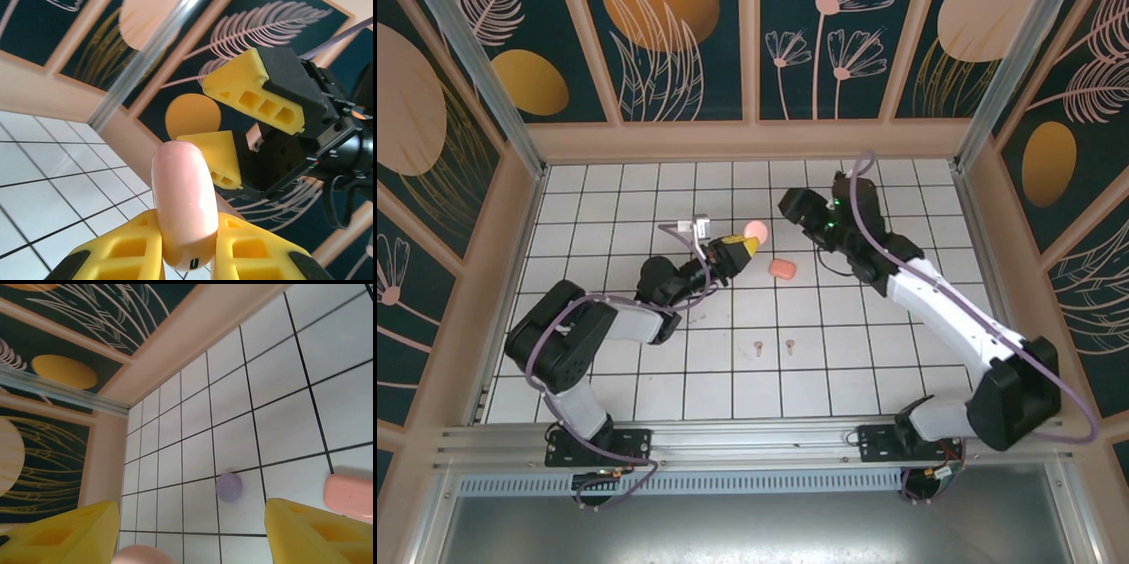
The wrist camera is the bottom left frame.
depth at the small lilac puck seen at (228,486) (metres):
0.384
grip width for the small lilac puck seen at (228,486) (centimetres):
4.8
